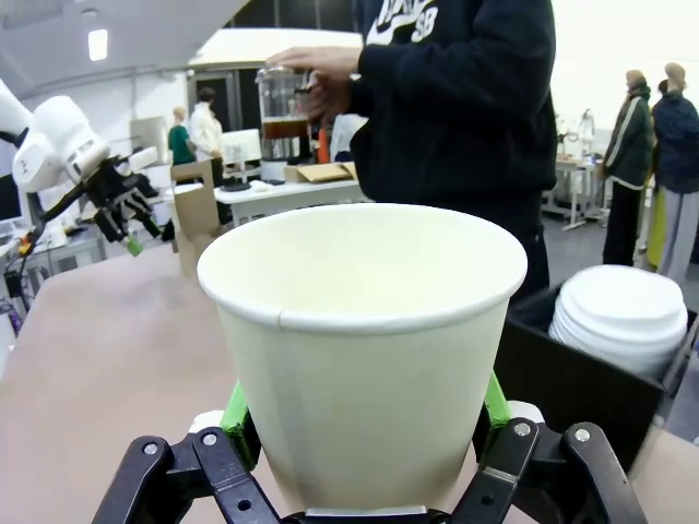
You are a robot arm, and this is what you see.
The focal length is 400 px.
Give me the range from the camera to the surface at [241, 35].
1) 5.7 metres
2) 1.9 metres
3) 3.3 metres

1

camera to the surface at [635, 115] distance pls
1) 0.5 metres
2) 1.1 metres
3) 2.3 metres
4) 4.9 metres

3

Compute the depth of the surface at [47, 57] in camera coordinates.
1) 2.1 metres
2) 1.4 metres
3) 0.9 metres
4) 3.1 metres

4

